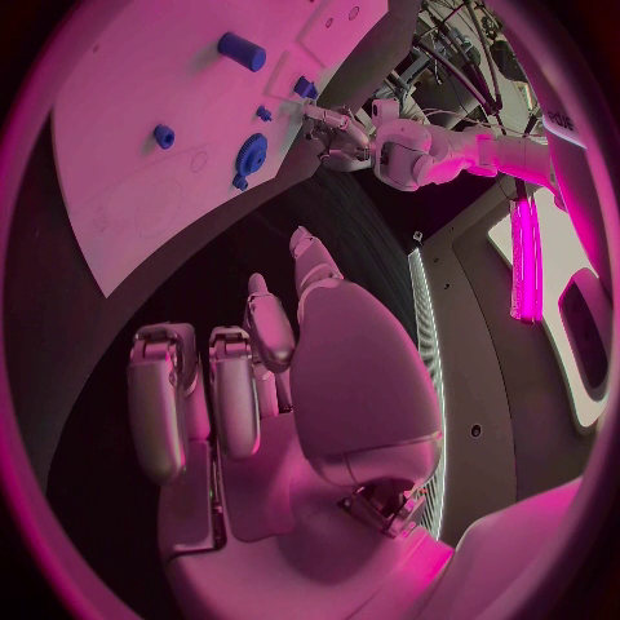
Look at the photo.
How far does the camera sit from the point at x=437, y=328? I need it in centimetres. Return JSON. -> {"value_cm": 178.9}
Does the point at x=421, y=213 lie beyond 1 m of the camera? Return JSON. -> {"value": true}
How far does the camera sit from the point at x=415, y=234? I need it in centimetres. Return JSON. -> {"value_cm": 235.6}
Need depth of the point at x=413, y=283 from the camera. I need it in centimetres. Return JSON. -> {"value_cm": 230.1}
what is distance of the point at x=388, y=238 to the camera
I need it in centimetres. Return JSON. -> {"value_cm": 209.3}
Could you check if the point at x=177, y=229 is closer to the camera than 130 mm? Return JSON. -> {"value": false}
